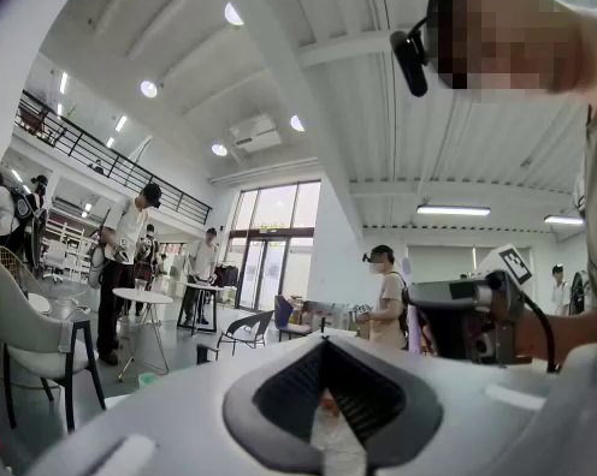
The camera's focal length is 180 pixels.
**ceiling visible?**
yes

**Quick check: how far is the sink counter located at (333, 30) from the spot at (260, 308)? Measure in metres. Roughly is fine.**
can't see any sink counter

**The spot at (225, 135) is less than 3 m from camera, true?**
no

